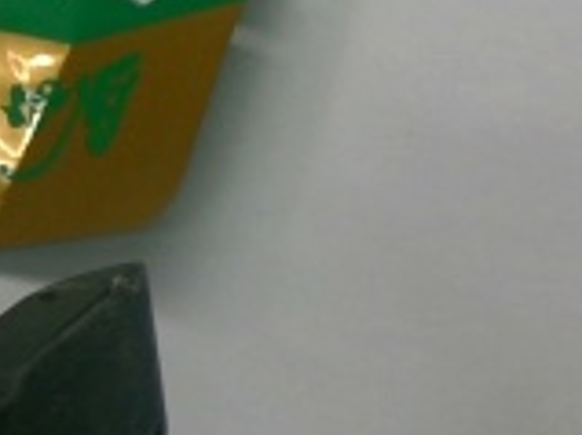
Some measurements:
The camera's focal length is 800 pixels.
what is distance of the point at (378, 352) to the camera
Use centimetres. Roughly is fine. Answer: 16
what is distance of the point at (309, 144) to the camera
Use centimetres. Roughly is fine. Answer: 19
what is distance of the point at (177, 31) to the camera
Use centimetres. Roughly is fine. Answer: 19
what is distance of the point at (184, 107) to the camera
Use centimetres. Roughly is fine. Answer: 18
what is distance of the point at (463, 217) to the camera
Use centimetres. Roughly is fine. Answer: 17
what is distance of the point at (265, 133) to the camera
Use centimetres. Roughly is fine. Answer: 20
